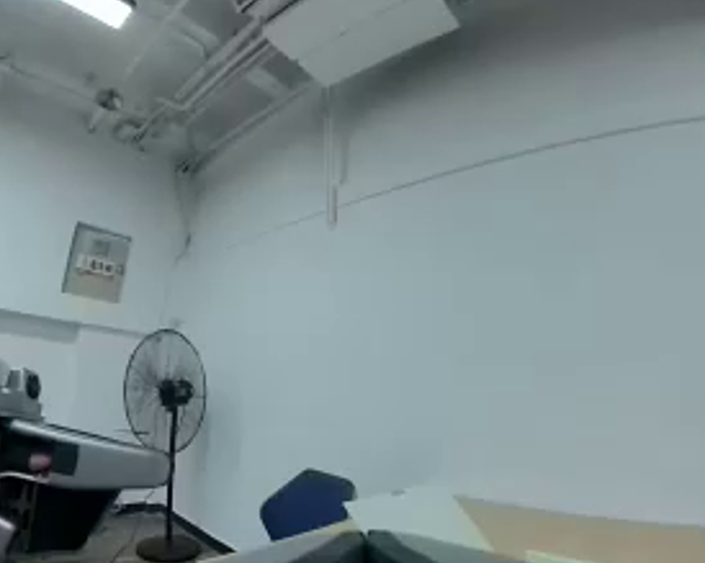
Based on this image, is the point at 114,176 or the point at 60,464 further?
the point at 114,176

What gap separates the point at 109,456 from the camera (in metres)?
0.21

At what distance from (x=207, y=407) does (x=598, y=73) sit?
9.644 feet

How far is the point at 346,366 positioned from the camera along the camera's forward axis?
71.98 inches

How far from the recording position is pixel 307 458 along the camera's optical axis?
5.986 ft

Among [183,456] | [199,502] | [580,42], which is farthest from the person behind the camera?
[183,456]

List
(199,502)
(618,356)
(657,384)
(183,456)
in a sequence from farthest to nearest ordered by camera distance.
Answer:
(183,456) → (199,502) → (618,356) → (657,384)

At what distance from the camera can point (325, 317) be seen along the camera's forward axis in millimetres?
2013

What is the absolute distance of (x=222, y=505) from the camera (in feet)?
7.20

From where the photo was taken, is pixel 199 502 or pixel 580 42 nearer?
pixel 580 42

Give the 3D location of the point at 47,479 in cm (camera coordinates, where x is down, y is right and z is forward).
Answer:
(11.5, -19.2, 18.7)

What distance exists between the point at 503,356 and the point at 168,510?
2.23 m

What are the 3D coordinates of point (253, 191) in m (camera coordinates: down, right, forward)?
(-0.670, -0.724, 2.844)

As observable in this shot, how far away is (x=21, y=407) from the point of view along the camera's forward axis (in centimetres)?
21.4

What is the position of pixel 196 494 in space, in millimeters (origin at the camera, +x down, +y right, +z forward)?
(1488, -1137, 2416)

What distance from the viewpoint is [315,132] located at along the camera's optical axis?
255.4 cm

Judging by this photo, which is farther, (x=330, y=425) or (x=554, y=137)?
(x=330, y=425)

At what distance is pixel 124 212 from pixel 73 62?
1.22 m

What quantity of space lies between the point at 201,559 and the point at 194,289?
79.25 inches

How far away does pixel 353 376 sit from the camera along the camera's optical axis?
1.78 metres

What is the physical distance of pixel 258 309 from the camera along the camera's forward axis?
241.4 centimetres

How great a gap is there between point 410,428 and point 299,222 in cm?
140.8

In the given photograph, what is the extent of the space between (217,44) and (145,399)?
2365mm
